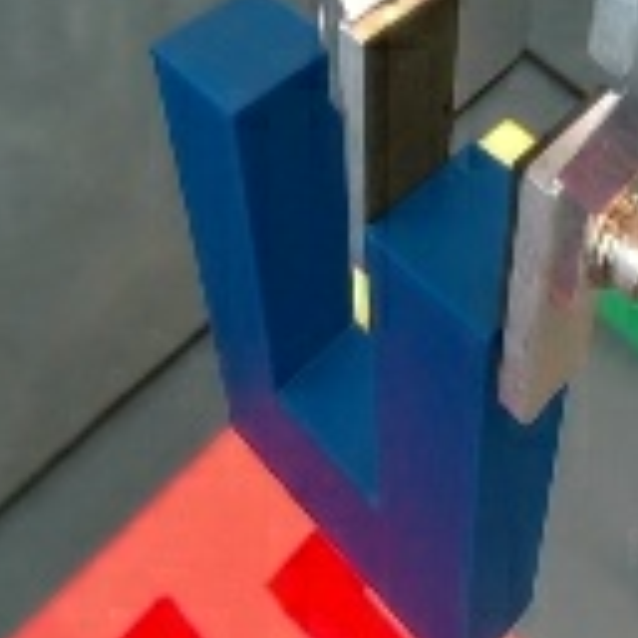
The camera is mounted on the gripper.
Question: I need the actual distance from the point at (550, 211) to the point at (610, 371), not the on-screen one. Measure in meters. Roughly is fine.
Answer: ~0.41 m

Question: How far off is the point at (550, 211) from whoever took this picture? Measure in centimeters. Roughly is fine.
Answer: ~11 cm

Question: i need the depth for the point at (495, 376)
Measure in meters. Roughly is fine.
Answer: ~0.14 m

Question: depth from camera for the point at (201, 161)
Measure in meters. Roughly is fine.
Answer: ~0.20 m

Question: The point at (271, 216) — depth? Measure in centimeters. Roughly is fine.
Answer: ~19 cm

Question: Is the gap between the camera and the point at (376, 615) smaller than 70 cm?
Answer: Yes

